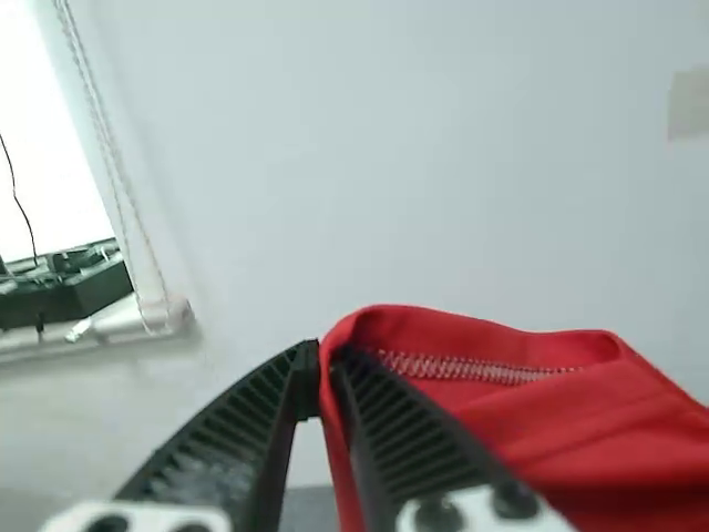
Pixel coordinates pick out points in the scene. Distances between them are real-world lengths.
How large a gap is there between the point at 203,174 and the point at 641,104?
0.445 metres

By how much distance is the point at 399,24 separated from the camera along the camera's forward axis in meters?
0.481

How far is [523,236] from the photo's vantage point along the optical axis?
51.9 centimetres

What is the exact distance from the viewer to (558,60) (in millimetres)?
468

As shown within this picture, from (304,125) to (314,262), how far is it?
0.148 meters

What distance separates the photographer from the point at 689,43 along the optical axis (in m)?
0.444

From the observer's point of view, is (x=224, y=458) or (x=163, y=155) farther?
(x=163, y=155)

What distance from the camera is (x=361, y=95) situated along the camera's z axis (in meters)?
0.505

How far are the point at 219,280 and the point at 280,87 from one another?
23.0cm

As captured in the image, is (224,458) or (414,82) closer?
(224,458)

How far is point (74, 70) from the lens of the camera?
54.3 centimetres

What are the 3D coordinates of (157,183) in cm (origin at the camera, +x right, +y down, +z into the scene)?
(-22.1, -9.5, 56.9)

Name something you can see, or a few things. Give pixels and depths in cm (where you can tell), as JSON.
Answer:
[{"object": "beaded cord", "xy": [112, 171]}, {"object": "pale sill", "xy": [99, 327], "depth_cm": 61.7}, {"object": "pale plate", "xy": [689, 101], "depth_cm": 45.5}, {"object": "bright window", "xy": [57, 187]}]

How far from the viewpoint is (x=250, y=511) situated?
0.254ft

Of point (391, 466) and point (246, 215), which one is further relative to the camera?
point (246, 215)

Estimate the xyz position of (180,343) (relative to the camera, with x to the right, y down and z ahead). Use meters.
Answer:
(-0.215, 0.094, 0.625)

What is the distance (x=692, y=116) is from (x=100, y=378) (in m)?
0.731

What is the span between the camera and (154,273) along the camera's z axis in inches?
23.35
